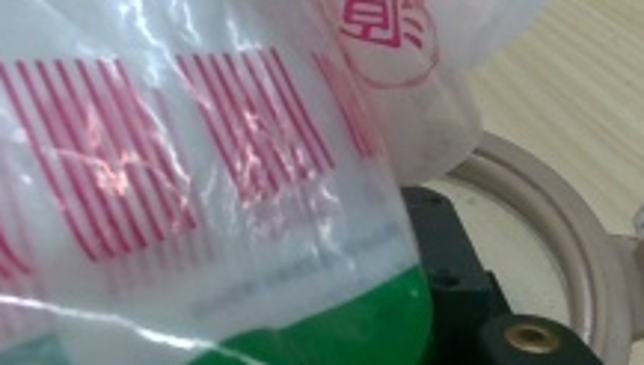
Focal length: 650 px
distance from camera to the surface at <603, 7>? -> The surface at <603, 7> has a depth from the camera of 29.0 centimeters.
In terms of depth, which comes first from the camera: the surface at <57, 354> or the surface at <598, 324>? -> From the camera's viewpoint, the closer of the surface at <57, 354> and the surface at <598, 324> is the surface at <57, 354>.
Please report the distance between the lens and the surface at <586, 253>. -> The camera sees the surface at <586, 253> at a depth of 11.7 centimeters.
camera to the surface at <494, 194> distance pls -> From the look of it, the surface at <494, 194> is 11.6 centimeters from the camera.
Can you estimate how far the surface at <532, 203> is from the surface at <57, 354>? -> The distance separating the surface at <57, 354> and the surface at <532, 203> is roughly 7.8 centimeters.
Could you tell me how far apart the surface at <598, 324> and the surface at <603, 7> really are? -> The surface at <603, 7> lies at a distance from the surface at <598, 324> of about 22.3 centimeters.
